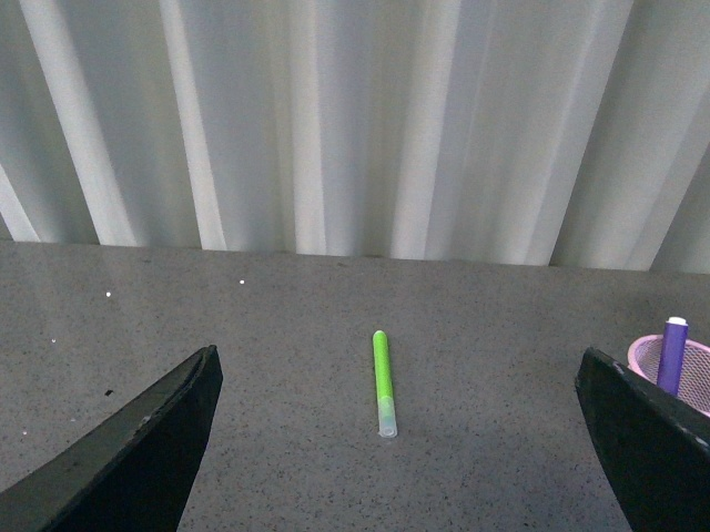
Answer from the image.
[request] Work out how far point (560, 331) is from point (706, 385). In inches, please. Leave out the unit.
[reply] 6.9
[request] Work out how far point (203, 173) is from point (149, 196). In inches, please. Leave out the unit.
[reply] 5.0
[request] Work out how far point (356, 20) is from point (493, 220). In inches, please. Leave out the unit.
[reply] 13.4
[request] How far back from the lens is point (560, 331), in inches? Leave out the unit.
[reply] 21.3
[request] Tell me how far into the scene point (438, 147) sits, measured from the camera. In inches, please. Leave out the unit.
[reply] 22.4
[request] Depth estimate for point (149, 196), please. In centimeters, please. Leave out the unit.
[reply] 66.5
